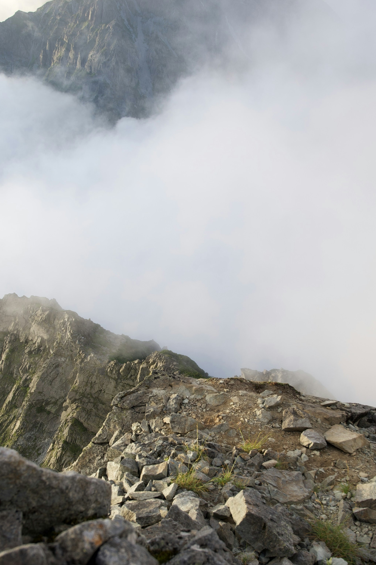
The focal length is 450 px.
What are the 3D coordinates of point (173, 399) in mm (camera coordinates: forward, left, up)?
(16198, 540, -4546)

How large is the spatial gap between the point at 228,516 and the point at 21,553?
16.5 feet

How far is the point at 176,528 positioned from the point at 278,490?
3.74 m

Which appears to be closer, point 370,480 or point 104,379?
point 370,480

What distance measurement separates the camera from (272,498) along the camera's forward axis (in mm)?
9546

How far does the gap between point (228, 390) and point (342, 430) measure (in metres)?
5.08

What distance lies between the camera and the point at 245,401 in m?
15.4

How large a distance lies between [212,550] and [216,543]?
1.42 feet

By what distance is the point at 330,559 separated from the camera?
760 cm

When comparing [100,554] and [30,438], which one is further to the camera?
[30,438]

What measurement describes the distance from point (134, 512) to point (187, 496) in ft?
3.71

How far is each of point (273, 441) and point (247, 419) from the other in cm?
160

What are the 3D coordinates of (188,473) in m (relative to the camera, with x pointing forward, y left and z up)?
(9.93, 0.00, -4.55)

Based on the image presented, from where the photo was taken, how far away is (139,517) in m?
7.83

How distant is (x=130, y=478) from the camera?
10269 millimetres

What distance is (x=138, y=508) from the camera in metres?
8.28

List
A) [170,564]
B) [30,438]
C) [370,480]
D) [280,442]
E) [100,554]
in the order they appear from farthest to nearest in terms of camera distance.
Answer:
[30,438], [280,442], [370,480], [170,564], [100,554]

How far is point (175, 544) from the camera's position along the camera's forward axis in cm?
586

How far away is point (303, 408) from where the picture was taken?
14319 mm

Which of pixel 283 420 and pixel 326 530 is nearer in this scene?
pixel 326 530

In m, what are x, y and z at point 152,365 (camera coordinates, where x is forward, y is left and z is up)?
(64.26, 5.09, -13.05)

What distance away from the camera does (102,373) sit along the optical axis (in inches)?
2830

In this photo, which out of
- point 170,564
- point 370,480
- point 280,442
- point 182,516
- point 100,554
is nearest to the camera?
point 100,554
